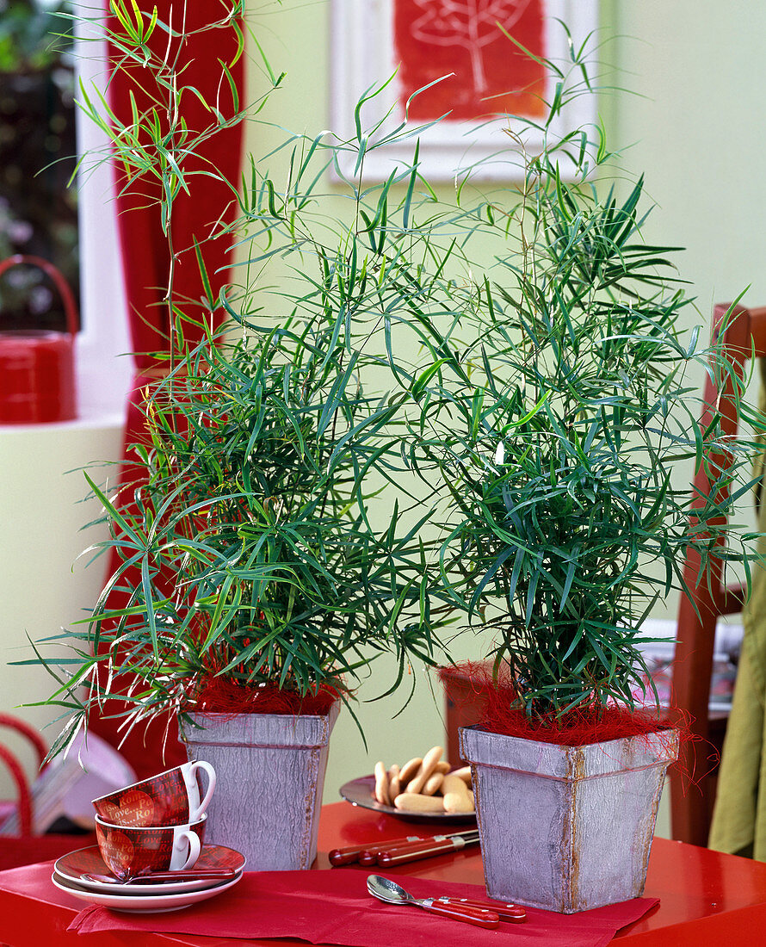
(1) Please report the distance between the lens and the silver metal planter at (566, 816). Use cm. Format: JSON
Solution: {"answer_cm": 141.8}
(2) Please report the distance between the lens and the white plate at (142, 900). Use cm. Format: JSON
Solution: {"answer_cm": 140.3}
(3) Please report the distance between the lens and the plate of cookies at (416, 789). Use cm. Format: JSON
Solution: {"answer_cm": 179.3}
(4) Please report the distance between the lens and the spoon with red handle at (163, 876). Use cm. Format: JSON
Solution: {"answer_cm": 144.4}
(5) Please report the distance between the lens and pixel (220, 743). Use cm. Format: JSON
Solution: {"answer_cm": 152.8}
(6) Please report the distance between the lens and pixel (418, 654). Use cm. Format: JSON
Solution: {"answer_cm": 147.3}
